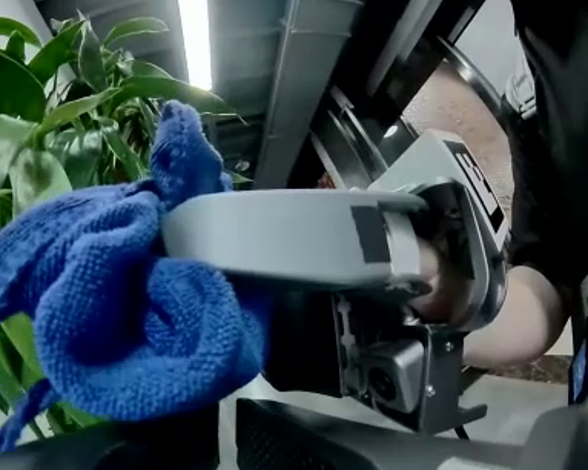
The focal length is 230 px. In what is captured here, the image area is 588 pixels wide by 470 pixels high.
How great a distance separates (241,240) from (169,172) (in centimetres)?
4.5

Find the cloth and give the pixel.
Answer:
[95,306]

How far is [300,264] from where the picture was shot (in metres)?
0.083

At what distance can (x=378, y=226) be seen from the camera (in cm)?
10.1

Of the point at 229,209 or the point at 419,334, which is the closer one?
the point at 229,209

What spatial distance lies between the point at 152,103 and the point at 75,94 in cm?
12.1

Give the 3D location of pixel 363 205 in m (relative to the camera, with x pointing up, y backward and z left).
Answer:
(0.013, -0.101, -0.029)

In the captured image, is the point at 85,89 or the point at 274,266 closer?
the point at 274,266

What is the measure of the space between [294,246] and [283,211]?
0.013m

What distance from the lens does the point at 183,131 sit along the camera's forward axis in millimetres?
90

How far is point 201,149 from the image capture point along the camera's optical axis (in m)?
0.098

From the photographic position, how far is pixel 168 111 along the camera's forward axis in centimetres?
9.1

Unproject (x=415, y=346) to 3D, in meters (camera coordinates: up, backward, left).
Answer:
(-0.057, -0.117, -0.069)

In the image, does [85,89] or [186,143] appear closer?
[186,143]

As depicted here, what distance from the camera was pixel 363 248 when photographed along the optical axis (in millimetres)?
94

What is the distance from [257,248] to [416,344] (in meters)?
0.105

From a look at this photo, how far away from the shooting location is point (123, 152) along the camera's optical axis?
0.205m

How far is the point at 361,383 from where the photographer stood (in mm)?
127
